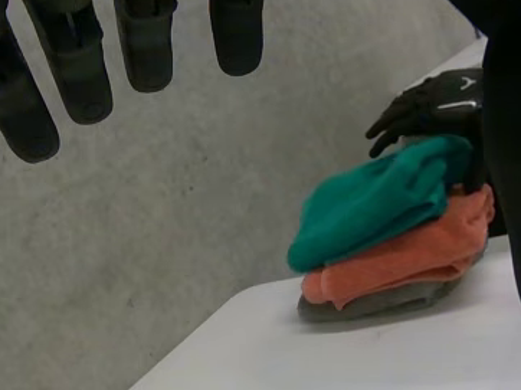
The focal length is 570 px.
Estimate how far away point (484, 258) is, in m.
0.71
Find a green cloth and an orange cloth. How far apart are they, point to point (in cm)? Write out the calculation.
Green cloth: at (370, 203), depth ≈ 62.0 cm
Orange cloth: at (436, 252), depth ≈ 59.8 cm
Difference across the image ≈ 8.6 cm
Depth difference = 62.0 - 59.8 = 2.2 cm
Distance = √(difference across the image² + depth difference²) = √(8.6² + 2.2²) = 8.9 cm
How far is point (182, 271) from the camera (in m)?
0.97
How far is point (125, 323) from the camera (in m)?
0.86
